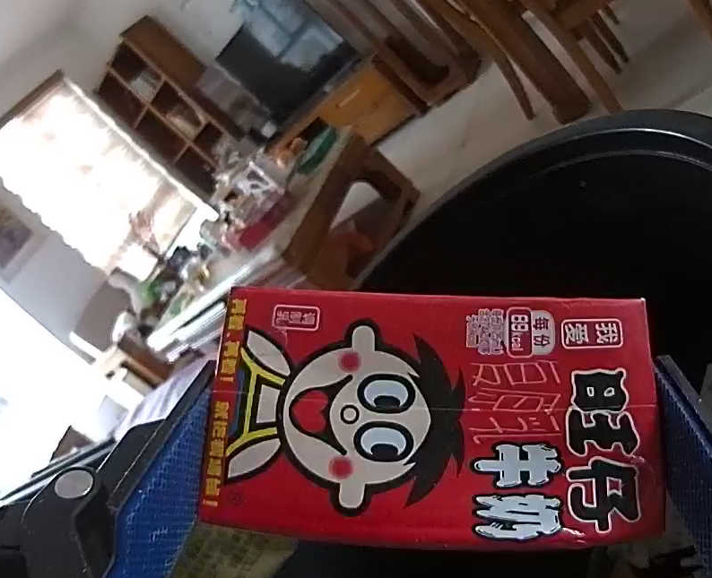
Is the spot at (x=514, y=224) in front of the spot at (x=178, y=52), as seen from the camera? True or false? True.
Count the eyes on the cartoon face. Two
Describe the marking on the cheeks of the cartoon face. Round pinkish-red spots
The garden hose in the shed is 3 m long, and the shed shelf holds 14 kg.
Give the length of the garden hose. 3 m
If I'm looking through this camera, how far away is the spot at (x=54, y=92) (meters)? 4.17
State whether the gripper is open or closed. Closed around an object
Quick one: depth of the red milk carton at (x=429, y=417) (meters)? 0.10
How far do you reckon the red milk carton at (x=429, y=417) is from the spot at (x=542, y=211) (meters)? 0.23
